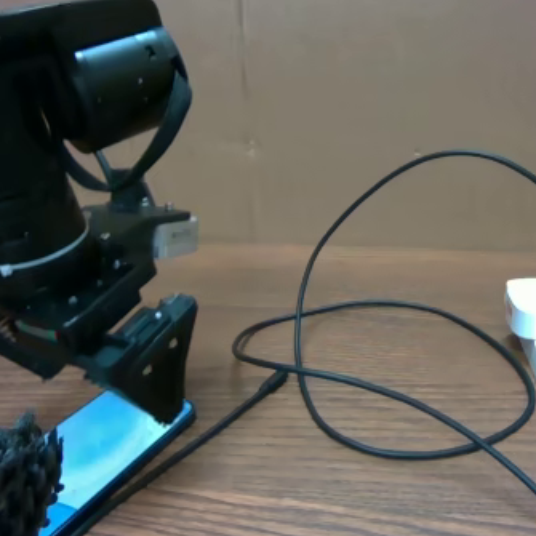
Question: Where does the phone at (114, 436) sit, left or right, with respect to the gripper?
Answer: Left

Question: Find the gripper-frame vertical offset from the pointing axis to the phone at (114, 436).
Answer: Down: 172 mm

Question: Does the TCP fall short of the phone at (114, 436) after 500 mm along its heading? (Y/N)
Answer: N

